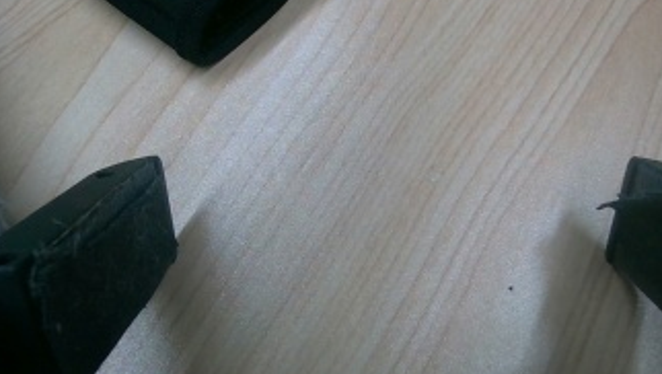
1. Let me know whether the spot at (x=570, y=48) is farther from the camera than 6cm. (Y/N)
Y
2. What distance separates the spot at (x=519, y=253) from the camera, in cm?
It's roughly 9.4cm from the lens.
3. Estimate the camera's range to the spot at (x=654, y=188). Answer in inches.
2.9in, roughly.
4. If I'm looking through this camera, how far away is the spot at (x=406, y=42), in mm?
Looks like 116mm.
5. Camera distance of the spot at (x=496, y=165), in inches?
Around 4.0in.
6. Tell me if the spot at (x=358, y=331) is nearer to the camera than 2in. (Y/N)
N
